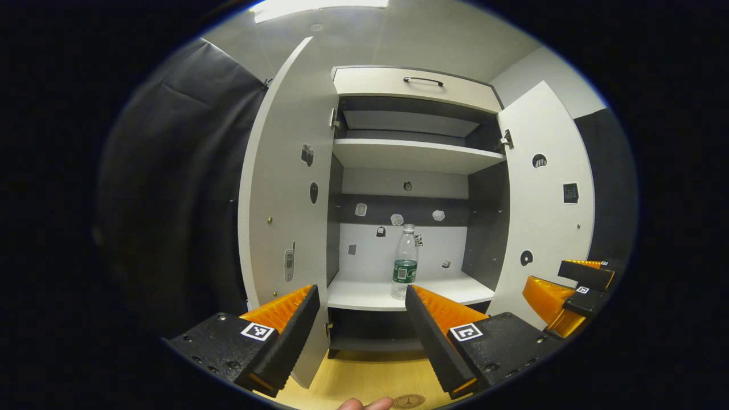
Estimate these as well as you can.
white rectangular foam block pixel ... no white rectangular foam block in this image
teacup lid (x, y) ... no teacup lid in this image
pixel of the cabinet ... (x=410, y=156)
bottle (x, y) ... (x=404, y=262)
